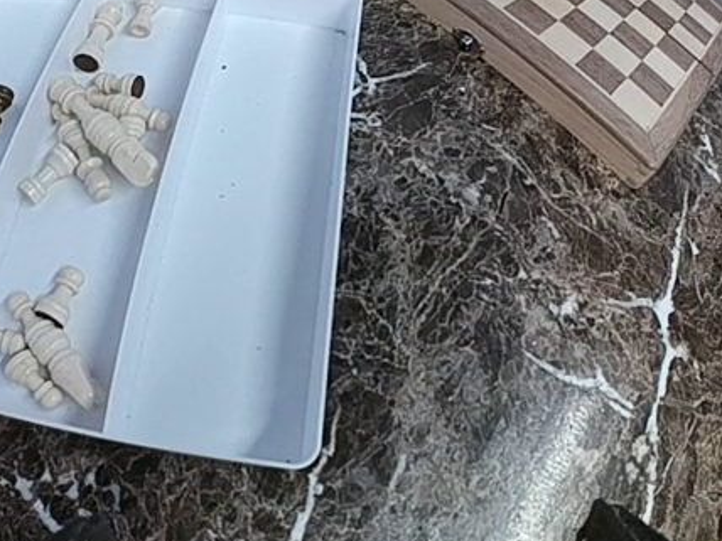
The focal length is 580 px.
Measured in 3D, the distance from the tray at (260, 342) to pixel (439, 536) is 11.7 centimetres.
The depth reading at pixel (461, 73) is 34.9 centimetres.
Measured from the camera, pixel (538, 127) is 34.3 centimetres away.
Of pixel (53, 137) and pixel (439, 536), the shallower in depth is pixel (439, 536).
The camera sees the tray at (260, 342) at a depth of 25.3 centimetres.
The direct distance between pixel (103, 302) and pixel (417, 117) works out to 20.0 centimetres.
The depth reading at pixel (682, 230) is 33.4 centimetres.
